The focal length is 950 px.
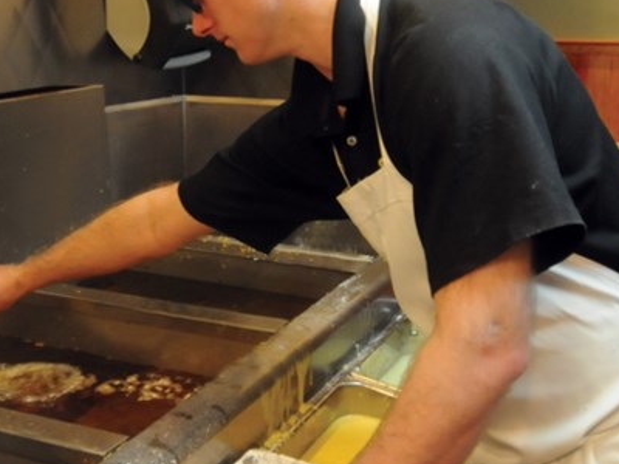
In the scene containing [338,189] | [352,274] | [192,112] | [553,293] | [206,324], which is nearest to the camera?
[553,293]

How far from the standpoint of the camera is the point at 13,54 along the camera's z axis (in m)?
2.24

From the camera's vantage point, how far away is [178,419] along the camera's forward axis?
1.37 meters

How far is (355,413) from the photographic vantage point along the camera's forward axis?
1804 millimetres

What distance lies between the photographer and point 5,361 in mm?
1882

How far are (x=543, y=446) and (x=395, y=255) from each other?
0.30m

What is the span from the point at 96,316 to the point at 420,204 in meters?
1.09

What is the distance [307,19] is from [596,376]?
0.57 metres

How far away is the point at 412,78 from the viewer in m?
1.01

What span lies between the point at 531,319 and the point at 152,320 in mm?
1032

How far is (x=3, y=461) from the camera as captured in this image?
139cm

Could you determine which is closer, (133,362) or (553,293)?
(553,293)

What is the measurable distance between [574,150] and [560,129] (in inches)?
1.3

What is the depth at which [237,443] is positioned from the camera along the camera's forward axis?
1467 mm

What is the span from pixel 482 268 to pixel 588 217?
25cm

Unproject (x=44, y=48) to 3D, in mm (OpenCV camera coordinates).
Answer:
(-666, -460, 2336)

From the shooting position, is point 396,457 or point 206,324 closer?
point 396,457

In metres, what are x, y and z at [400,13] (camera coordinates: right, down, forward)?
(0.10, -0.25, 1.09)

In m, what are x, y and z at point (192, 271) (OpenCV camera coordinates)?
(-0.29, 0.10, 2.37)

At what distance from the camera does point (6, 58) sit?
2225mm

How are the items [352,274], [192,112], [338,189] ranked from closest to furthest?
[338,189] < [352,274] < [192,112]

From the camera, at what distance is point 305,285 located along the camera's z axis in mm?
2262

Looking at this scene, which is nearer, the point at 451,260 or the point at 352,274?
the point at 451,260
